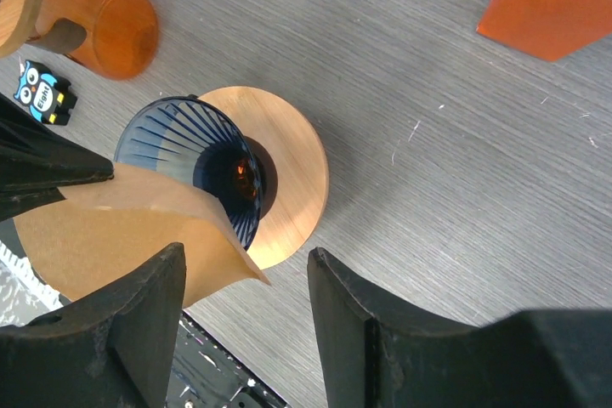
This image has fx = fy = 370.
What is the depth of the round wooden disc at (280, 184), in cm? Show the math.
Real size ≈ 10.3 cm
Edges: (251, 88), (300, 247)
Size in the image = √((300 − 251)² + (247 − 88)²) = 166 px
Depth = focal length × real size / size in the image = 370 × 10.3 / 166 = 23.0 cm
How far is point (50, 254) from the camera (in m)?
0.17
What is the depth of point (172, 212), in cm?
15.6
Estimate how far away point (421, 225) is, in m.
0.29
